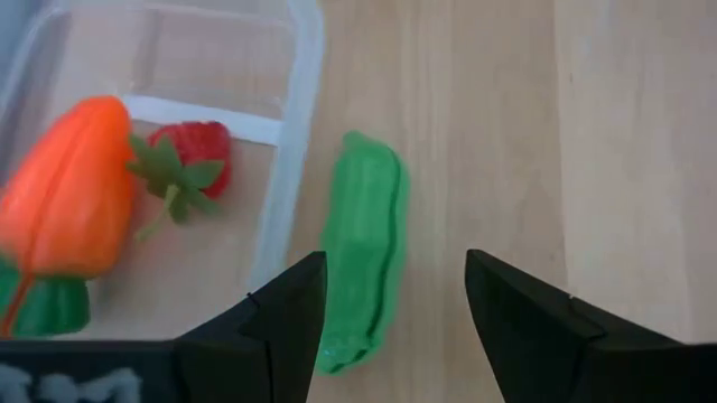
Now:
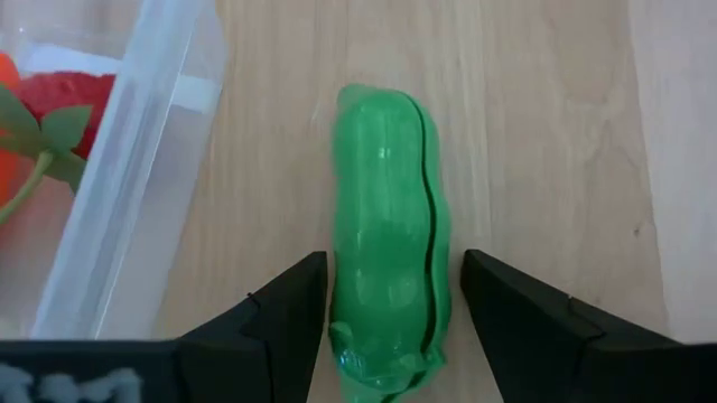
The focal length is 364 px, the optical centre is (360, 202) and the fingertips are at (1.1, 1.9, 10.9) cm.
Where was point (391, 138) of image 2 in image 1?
[372, 179]
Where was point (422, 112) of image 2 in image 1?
[399, 161]
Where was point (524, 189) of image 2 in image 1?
[471, 220]
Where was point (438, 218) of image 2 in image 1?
[397, 242]
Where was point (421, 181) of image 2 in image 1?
[388, 216]
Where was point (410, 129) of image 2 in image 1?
[387, 174]
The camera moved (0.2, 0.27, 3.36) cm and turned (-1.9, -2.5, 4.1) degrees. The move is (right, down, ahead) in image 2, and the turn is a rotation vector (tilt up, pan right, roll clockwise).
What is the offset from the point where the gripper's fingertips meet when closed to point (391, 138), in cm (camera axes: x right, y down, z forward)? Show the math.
Same point in image 1: (372, 179)
Lens distortion: small
Corrected for the turn = (372, 179) rotated by (1.9, 2.5, -4.1) degrees = (386, 165)
Shift in y = 165 - 138 = 27 px
Pixels from centre = 165 - 202 = -37 px
Depth = (focal length × move down - pixels from centre × move ahead) / shift = (364 × 0.27 - (-37) × 3.36) / 27 = (98.28 - (-124.32)) / 27 = 222.6 / 27 = 8.2 cm
Right of the camera = (x - centre x) × depth / focal length = (391 - 360) × 8.2 / 364 = 0.7 cm
Down from the camera = (y - centre y) × depth / focal length = (138 - 202) × 8.2 / 364 = -1.4 cm
Offset = (right, down, depth) - fingertips = (0.7, -1.4, 8.2) - (1.1, 1.9, 10.9) = (-0.4, -3.3, -2.7) cm
Would the fingertips close on that exact spot? no
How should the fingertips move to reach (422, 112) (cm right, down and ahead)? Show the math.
Same point in image 1: (399, 161)
Lens distortion: small
Corrected for the turn = (399, 161) rotated by (1.9, 2.5, -4.1) degrees = (412, 145)
Shift in y = 145 - 112 = 33 px
Pixels from centre = 145 - 202 = -57 px
Depth = (focal length × move down - pixels from centre × move ahead) / shift = (364 × 0.27 - (-57) × 3.36) / 33 = (98.28 - (-191.52)) / 33 = 289.8 / 33 = 8.8 cm
Right of the camera = (x - centre x) × depth / focal length = (422 - 360) × 8.8 / 364 = 1.5 cm
Down from the camera = (y - centre y) × depth / focal length = (112 - 202) × 8.8 / 364 = -2.2 cm
Offset = (right, down, depth) - fingertips = (1.5, -2.2, 8.8) - (1.1, 1.9, 10.9) = (0.4, -4.1, -2.1) cm
Would the fingertips close on that exact spot? no
